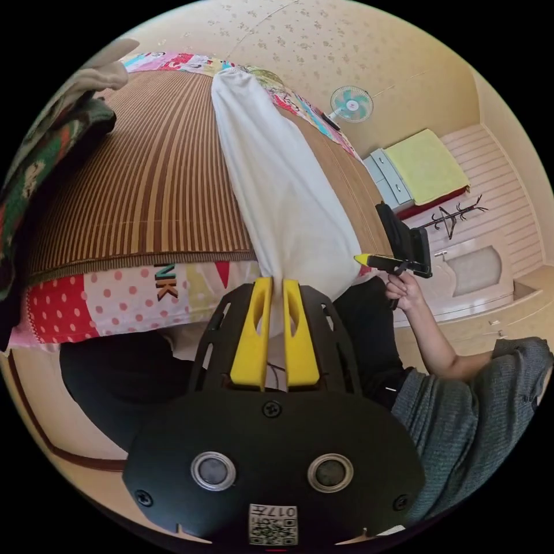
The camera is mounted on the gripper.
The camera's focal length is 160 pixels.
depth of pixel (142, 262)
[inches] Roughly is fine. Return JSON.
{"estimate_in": 7}
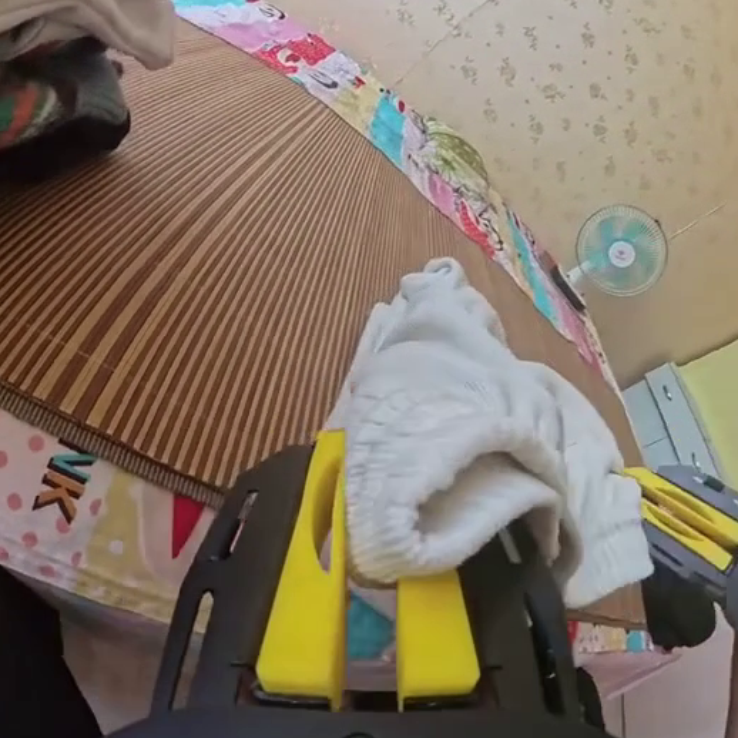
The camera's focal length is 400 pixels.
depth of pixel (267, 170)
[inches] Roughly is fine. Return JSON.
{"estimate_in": 26}
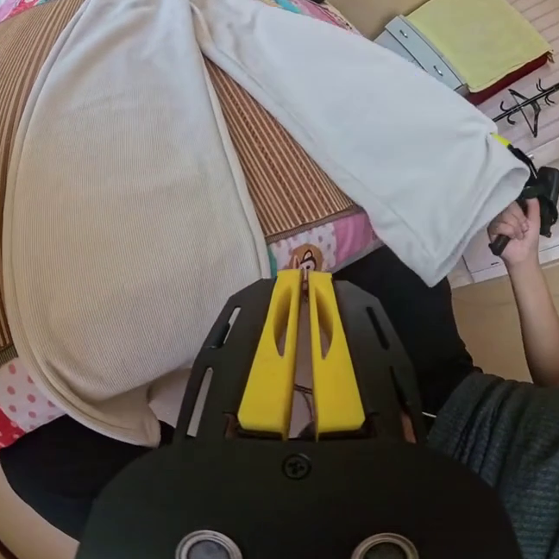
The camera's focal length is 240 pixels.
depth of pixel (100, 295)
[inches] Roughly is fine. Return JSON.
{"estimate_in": 9}
